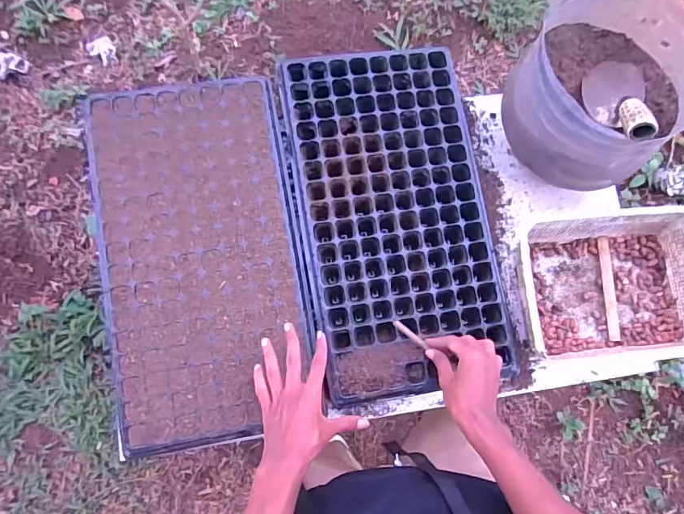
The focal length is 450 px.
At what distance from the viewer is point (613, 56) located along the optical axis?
691mm

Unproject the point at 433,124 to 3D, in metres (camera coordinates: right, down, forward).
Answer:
(0.148, -0.203, 0.726)

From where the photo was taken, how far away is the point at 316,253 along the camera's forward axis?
0.665 metres

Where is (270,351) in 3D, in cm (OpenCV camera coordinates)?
(-9.1, 12.9, 59.4)

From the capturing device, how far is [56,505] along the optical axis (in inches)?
52.04

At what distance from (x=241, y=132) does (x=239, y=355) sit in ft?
1.090

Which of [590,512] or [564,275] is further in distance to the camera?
[590,512]

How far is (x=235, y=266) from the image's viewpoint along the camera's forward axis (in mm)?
664

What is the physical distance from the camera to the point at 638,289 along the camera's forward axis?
0.688 metres

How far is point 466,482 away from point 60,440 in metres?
1.329

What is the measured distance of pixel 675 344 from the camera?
0.640 meters

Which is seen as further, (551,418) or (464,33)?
(464,33)

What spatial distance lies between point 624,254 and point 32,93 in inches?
72.21

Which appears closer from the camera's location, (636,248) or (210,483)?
(636,248)

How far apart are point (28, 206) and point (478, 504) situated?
1.490 meters

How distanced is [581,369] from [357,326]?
1.181 feet

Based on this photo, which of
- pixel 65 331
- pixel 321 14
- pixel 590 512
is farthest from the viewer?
pixel 321 14

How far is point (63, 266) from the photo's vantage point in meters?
1.452

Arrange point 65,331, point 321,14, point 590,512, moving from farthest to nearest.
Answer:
point 321,14, point 65,331, point 590,512

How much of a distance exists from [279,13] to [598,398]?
5.319ft

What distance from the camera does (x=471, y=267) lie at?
660mm

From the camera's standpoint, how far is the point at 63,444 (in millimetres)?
1348

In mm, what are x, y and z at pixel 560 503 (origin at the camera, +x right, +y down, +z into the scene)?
(209, 237, 391)
